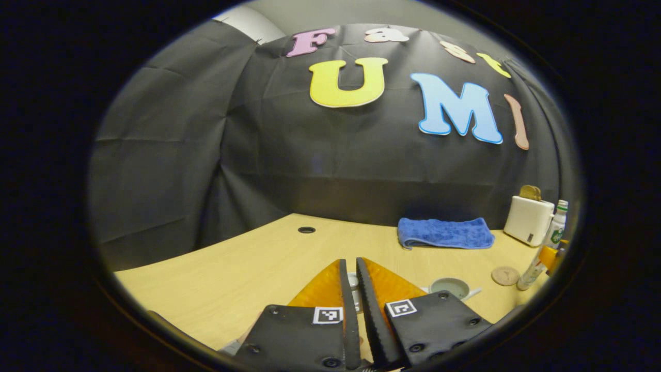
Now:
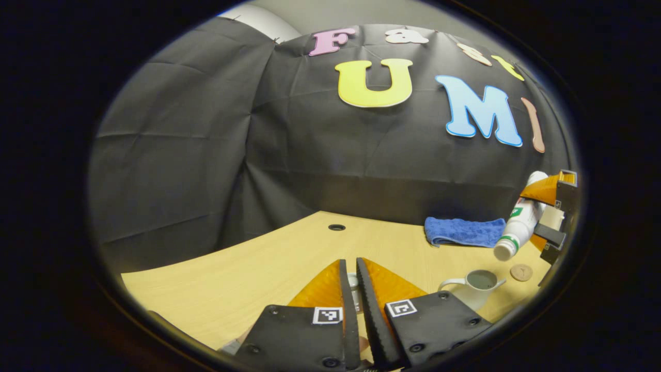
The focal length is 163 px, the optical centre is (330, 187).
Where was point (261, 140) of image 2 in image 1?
[234, 143]
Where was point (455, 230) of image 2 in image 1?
[429, 231]
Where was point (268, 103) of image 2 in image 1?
[242, 105]
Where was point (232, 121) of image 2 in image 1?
[207, 124]
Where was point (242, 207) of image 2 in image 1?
[218, 210]
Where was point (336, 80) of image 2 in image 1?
[309, 81]
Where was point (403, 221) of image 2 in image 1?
[375, 222]
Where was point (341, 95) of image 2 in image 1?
[312, 95]
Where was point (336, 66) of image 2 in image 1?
[311, 66]
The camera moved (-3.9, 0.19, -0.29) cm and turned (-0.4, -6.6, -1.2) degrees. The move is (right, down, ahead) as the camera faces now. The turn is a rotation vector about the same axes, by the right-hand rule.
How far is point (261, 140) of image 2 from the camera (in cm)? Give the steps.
Match in image 1: (234, 143)
Lens distortion: too large to triangulate
Depth ≈ 70.5 cm
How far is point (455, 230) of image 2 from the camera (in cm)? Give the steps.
Match in image 1: (429, 231)
Lens distortion: too large to triangulate
Depth ≈ 37.0 cm
